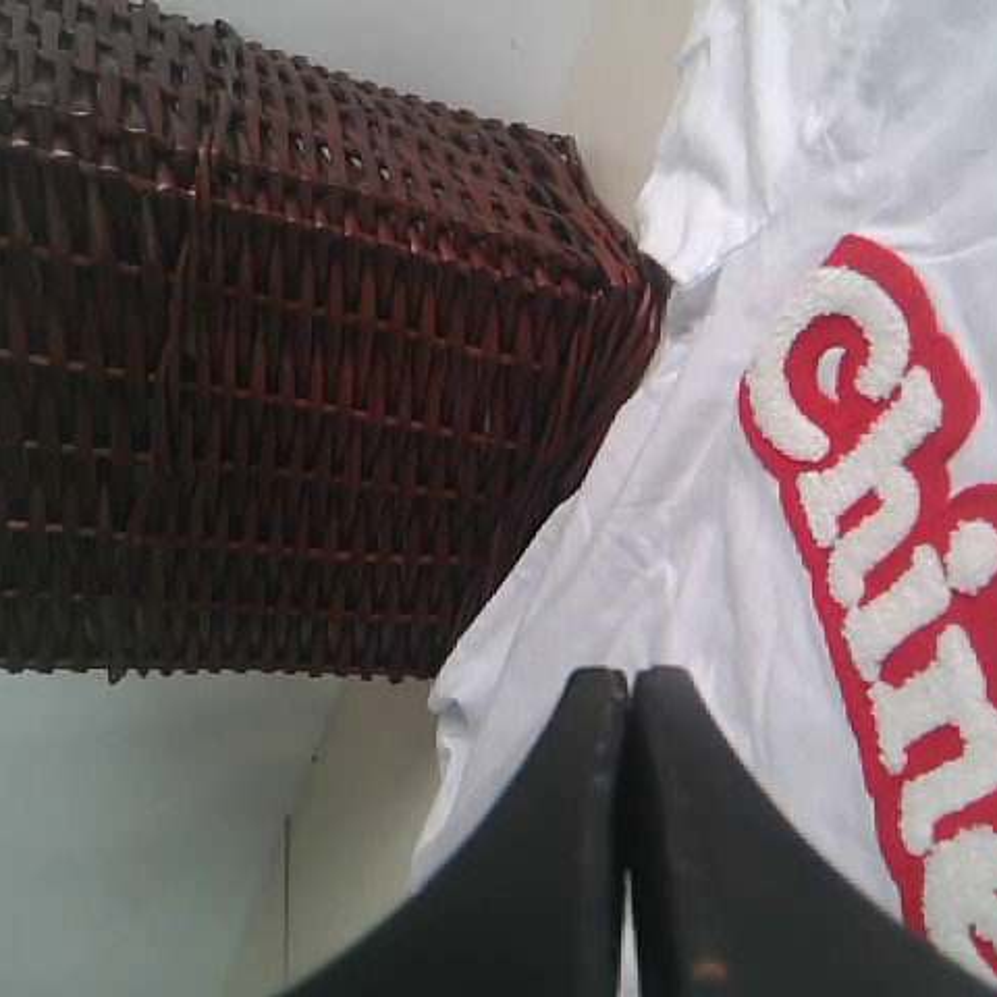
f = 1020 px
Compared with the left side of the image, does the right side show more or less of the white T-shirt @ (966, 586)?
more
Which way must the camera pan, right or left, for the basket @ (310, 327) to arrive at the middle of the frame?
left
